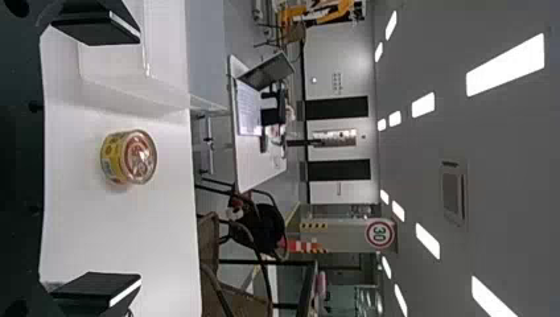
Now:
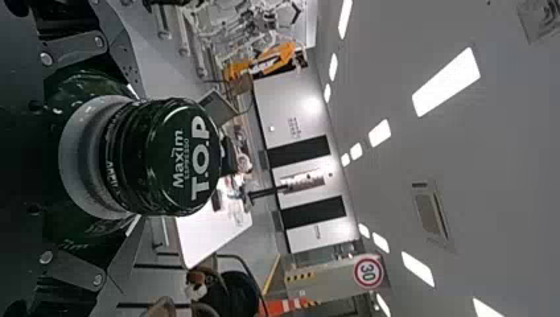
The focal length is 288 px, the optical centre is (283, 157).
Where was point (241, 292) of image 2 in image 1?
[270, 222]
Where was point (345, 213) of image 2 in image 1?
[369, 176]
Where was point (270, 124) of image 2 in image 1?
[313, 76]
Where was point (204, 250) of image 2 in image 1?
[250, 182]
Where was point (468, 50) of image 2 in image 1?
[540, 36]
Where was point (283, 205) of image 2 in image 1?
[311, 158]
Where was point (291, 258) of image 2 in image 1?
[309, 207]
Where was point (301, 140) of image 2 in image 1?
[341, 97]
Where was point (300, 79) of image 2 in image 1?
[353, 34]
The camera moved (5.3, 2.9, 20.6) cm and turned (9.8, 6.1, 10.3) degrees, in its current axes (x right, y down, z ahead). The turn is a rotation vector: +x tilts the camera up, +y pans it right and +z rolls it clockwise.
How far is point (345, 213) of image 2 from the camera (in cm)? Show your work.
In image 1: (369, 176)
Lens distortion: small
Corrected for the turn = (369, 176) rotated by (-9.8, -6.1, -10.3) degrees = (344, 212)
Disparity in x = 344 − 345 = -1 px, too small to triangulate
Estimated depth ≈ 711.4 cm
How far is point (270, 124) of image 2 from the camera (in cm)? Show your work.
In image 1: (313, 76)
Lens distortion: small
Corrected for the turn = (313, 76) rotated by (-9.8, -6.1, -10.3) degrees = (272, 126)
Disparity in x = 272 − 270 = 2 px, too small to triangulate
Estimated depth ≈ 675.4 cm
